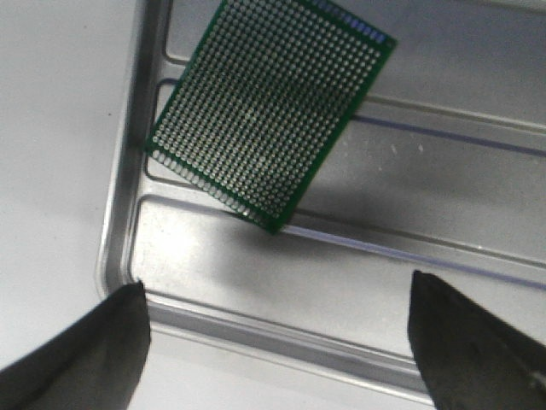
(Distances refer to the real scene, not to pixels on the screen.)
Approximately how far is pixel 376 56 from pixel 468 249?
0.075m

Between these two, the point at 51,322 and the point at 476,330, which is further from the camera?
the point at 51,322

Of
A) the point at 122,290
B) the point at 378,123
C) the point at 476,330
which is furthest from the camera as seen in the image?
the point at 378,123

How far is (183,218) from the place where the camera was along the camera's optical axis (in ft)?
0.536

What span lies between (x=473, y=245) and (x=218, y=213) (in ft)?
0.307

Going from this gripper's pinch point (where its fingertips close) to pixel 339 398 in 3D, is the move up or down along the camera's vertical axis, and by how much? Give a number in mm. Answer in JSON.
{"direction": "down", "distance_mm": 47}

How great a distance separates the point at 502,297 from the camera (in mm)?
151

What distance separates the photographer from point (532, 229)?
0.147m

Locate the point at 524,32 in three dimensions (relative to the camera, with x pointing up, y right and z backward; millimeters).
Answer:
(54, 84, -141)

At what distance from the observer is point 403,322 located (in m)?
0.156

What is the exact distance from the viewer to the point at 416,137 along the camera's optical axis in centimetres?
14.9

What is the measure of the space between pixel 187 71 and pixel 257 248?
0.071 meters

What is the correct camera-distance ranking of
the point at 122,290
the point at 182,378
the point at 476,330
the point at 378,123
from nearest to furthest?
the point at 476,330 → the point at 122,290 → the point at 378,123 → the point at 182,378

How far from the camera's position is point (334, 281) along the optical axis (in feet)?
0.519

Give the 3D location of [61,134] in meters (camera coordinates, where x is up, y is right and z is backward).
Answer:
(0.024, -0.083, -0.168)

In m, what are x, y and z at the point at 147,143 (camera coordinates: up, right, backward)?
(0.019, -0.047, -0.160)

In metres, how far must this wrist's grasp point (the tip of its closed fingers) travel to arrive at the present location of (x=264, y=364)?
0.062

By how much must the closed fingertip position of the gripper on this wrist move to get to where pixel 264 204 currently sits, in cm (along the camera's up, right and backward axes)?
(2.8, -0.5, -4.0)

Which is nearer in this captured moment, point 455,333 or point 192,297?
point 455,333

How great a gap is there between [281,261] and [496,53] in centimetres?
10.4

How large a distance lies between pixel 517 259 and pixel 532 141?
0.135ft

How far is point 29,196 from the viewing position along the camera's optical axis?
0.173 m

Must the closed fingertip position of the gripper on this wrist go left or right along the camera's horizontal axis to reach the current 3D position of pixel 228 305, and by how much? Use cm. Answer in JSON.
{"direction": "left", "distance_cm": 1.9}

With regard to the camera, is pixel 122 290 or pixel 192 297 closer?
pixel 122 290

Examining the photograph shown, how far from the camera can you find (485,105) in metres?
0.145

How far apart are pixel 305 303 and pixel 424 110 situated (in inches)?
3.25

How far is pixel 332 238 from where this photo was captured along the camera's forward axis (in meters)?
0.157
